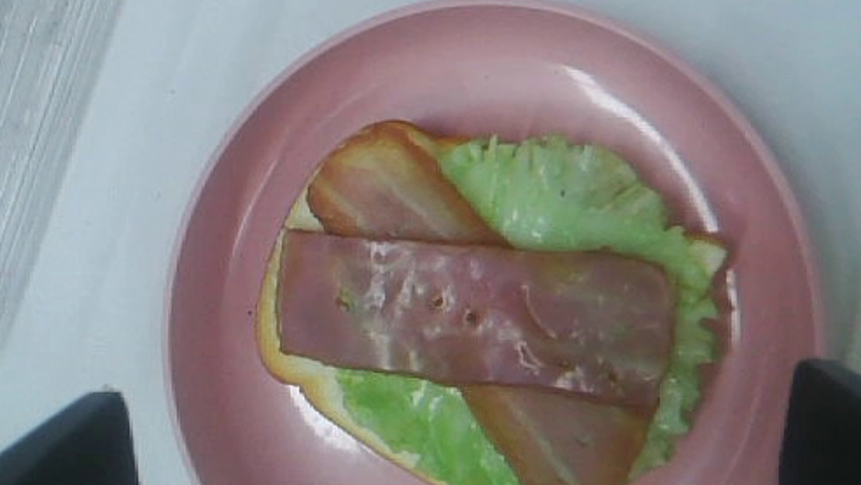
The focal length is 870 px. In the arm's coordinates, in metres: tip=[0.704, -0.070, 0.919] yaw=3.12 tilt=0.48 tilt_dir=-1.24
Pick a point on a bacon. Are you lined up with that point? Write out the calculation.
Bacon: at (573, 471)
Where the gripper would land: (515, 357)
Error right in the image ≈ 0.017 m
Error up in the image ≈ -0.032 m
Image right, in the arm's axes = (cos(yaw), sin(yaw)) = (cos(3.12), sin(3.12)) = (-1.000, 0.022)
Image up, in the arm's axes = (-sin(yaw), cos(yaw)) = (-0.022, -1.000)
Move = error right × image right + error up × image up = 0.017 × (-1.000, 0.022) + (-0.032) × (-0.022, -1.000) = (-0.016, 0.032) m
Target = tip + move = (0.704, -0.070) + (-0.016, 0.032) = (0.688, -0.038) m
Distance to move = √((-0.016)² + 0.032²) = 0.036 m
Lined up (within 0.02 m)? 0.036 ≥ 0.02, so no
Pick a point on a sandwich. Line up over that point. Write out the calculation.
Sandwich: at (490, 305)
Where the gripper would land: (515, 357)
Error right in the image ≈ -0.007 m
Error up in the image ≈ 0.016 m
Image right, in the arm's axes = (cos(yaw), sin(yaw)) = (cos(3.12), sin(3.12)) = (-1.000, 0.022)
Image up, in the arm's axes = (-sin(yaw), cos(yaw)) = (-0.022, -1.000)
Move = error right × image right + error up × image up = -0.007 × (-1.000, 0.022) + 0.016 × (-0.022, -1.000) = (0.007, -0.016) m
Target = tip + move = (0.704, -0.070) + (0.007, -0.016) = (0.711, -0.086) m
Distance to move = √(0.007² + (-0.016)²) = 0.017 m
Already lined up (within 0.02 m)? 0.017 < 0.02, so yes
